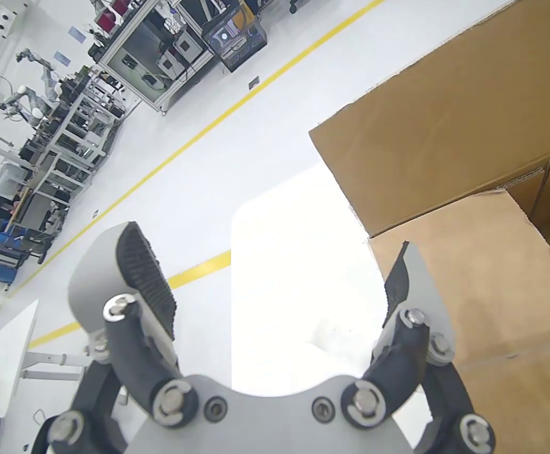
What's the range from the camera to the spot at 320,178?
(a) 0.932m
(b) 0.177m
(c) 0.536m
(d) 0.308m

(c)

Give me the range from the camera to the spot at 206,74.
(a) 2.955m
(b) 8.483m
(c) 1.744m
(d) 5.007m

(a)

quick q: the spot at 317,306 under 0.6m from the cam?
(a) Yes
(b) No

(a)

